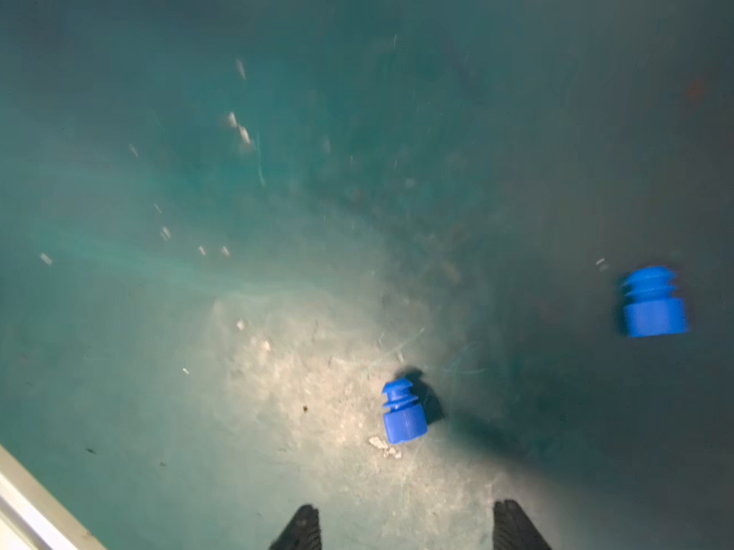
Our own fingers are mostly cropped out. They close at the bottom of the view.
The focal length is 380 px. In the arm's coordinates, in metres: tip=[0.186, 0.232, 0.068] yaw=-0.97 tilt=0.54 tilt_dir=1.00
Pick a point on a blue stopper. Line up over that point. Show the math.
Blue stopper: at (402, 411)
Where the gripper would land: (433, 456)
Gap right in the image ≈ -0.009 m
Gap up in the image ≈ 0.018 m
Image right, in the arm's axes = (cos(yaw), sin(yaw)) = (cos(-0.97), sin(-0.97)) = (0.565, -0.825)
Image up, in the arm's axes = (-sin(yaw), cos(yaw)) = (0.825, 0.565)
Move = gap right × image right + gap up × image up = -0.009 × (0.565, -0.825) + 0.018 × (0.825, 0.565) = (0.010, 0.018) m
Goal = tip + move = (0.186, 0.232) + (0.010, 0.018) = (0.196, 0.250) m
Length of the move = √(0.010² + 0.018²) = 0.021 m
Lined up before the move (within 0.02 m)? 0.021 ≥ 0.02, so no
